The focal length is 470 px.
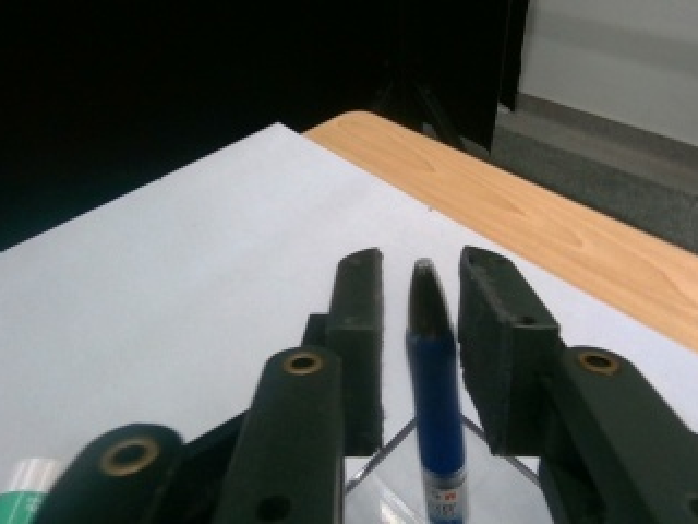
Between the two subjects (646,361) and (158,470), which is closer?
(158,470)

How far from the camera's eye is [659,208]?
1304 mm

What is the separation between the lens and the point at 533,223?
1.148 feet

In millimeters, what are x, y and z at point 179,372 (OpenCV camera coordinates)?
(-92, 61, 265)

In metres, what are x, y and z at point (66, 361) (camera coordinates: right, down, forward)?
(-0.162, 0.057, 0.281)

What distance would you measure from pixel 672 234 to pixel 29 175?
4.770ft

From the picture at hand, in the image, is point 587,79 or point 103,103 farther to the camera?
point 587,79

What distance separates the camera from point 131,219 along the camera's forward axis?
1.235 feet

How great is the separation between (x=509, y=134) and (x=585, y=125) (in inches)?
10.29

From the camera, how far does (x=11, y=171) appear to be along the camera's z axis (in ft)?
2.496

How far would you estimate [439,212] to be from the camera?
0.340 metres

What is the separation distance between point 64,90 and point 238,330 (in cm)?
69.0

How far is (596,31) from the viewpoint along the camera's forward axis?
142.8 cm

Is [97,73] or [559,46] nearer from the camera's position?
[97,73]

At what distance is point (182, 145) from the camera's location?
955mm

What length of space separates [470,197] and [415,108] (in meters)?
1.146

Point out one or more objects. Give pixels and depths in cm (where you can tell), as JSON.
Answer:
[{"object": "clear plastic holder", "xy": [404, 481]}, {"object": "dark blue pen", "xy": [435, 411], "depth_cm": 10.3}]

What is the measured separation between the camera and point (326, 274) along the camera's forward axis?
0.308 meters
